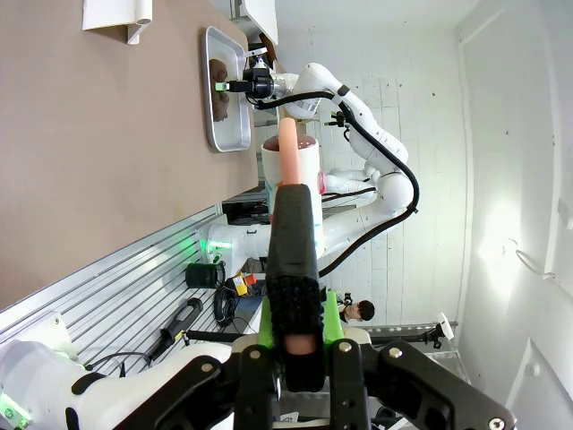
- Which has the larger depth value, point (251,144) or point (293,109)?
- Point (251,144).
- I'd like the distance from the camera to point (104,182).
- 0.44m.
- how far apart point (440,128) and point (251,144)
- 3.18m.
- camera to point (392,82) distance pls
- 3.46m.
